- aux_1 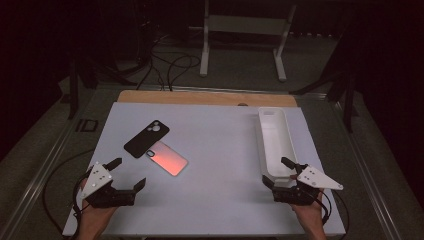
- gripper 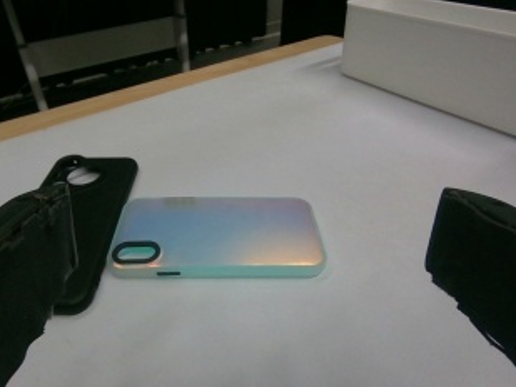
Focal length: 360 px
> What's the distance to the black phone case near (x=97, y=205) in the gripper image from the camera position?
About 28.6 centimeters.
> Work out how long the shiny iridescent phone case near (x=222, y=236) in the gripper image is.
About 14.6 centimeters.
